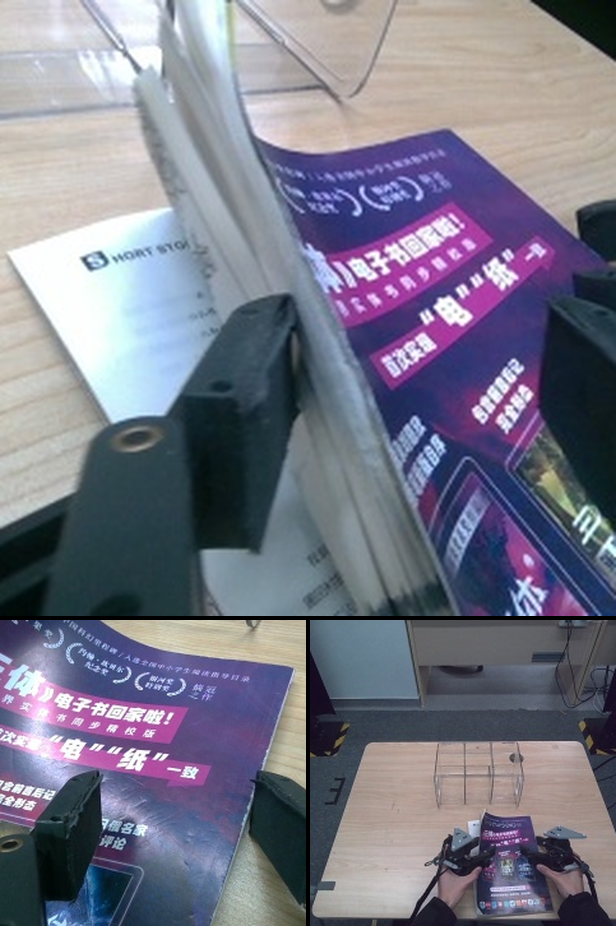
1. Is the white printed paper sheet at (126, 309) nearer than 40 centimeters to the camera or not? True or false?
true
2. i need the depth for the surface at (47, 270)
[cm]
16.0
3. Is the surface at (532, 29) farther from the camera than the surface at (291, 378), or is it the other way around?
surface at (532, 29)
4. If I'm looking through this camera, how far away is the surface at (96, 42), in cm?
24.4
5. How far is the surface at (414, 232) from me, looking through this camera, in cm?
19.4
6. is the camera less than 9 centimeters away from the surface at (239, 255)
True or false?
false
7. Quick one: depth of the surface at (150, 181), in cm?
19.4
8. Report the point-to-point distance between the white printed paper sheet at (126, 309) and the surface at (414, 232). [cm]
9.8
